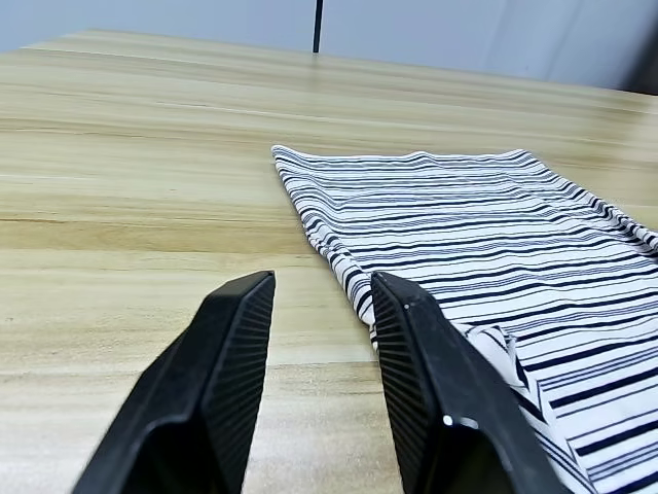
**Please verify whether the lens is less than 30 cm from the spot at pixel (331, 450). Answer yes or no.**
Yes

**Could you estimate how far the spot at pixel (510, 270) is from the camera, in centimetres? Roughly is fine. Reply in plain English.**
In camera coordinates, the spot at pixel (510, 270) has a depth of 21 cm.

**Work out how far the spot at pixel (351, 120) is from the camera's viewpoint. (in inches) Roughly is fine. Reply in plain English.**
The range from the camera to the spot at pixel (351, 120) is 16 in.

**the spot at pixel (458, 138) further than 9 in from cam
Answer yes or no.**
Yes

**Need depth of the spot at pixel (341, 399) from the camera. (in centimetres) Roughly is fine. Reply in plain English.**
The spot at pixel (341, 399) sits 14 cm from the camera.

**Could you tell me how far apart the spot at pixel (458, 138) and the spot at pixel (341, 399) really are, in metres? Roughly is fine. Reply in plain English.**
The Euclidean distance from the spot at pixel (458, 138) to the spot at pixel (341, 399) measures 0.38 m.

